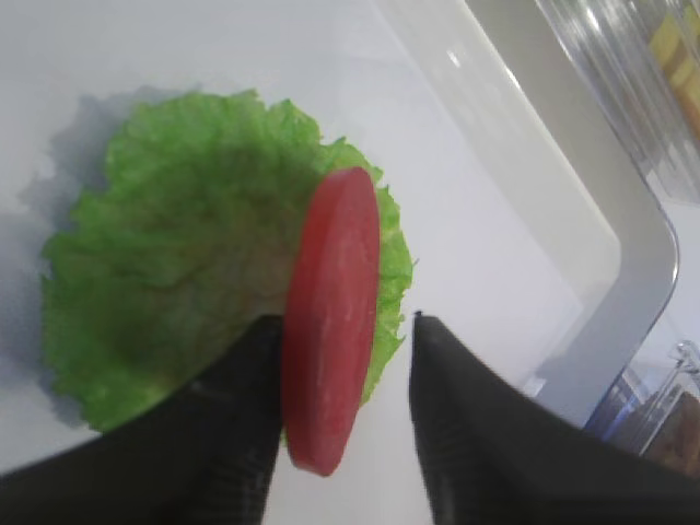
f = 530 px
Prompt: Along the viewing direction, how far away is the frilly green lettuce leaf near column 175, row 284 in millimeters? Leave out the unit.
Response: 160

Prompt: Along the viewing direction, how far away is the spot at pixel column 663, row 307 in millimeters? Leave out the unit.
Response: 263

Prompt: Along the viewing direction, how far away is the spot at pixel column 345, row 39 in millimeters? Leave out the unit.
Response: 195

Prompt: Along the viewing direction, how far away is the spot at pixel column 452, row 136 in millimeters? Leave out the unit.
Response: 223

